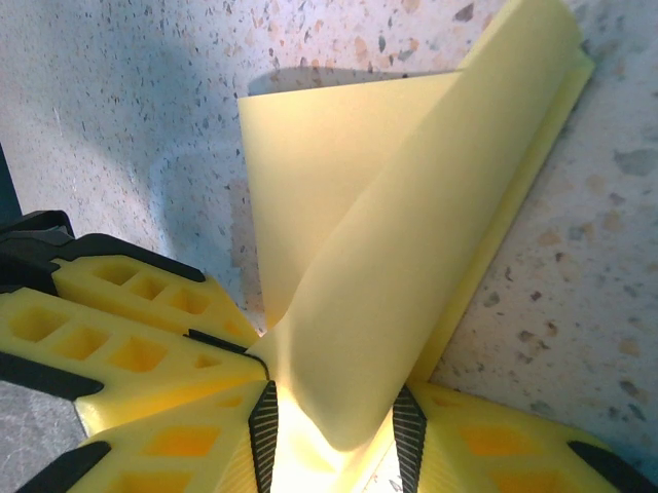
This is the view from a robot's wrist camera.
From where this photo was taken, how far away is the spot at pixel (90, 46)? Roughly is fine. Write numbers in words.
seven inches
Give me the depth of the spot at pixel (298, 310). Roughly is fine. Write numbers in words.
four inches
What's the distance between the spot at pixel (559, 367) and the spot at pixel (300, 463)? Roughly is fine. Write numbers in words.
three inches
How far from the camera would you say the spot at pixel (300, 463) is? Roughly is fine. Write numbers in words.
four inches
